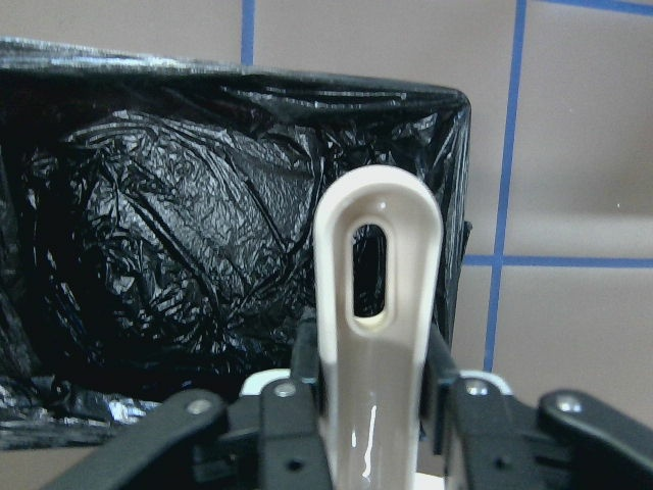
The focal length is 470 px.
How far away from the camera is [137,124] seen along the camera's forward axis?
361 millimetres

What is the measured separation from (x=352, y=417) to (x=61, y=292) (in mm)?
300

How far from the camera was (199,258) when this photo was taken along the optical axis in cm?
37.0

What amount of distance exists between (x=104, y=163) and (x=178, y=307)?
12.4 cm

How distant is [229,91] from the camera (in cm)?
34.6

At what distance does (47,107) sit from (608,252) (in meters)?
0.52

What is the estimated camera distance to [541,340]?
486mm

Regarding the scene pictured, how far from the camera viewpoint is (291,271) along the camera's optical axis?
0.38 metres

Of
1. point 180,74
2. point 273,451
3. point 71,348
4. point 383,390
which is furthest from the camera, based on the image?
point 71,348

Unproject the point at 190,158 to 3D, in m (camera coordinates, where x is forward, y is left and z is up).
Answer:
(0.367, 0.109, 0.066)

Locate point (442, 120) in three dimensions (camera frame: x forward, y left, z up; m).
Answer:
(0.384, -0.091, 0.100)

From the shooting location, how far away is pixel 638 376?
1.668 feet

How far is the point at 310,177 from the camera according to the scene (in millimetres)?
374

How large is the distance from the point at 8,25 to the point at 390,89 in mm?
296

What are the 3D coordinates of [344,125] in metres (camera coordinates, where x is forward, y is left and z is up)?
(0.371, -0.011, 0.093)

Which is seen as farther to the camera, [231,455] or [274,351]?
[274,351]

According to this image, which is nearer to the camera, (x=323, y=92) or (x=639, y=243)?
(x=323, y=92)

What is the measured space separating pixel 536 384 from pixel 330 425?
1.388 ft

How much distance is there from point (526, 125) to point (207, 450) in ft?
1.44

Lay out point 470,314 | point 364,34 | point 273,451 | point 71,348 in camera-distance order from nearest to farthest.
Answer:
point 273,451, point 71,348, point 364,34, point 470,314

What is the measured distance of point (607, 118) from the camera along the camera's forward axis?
0.46m

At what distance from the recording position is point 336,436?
14.8 cm
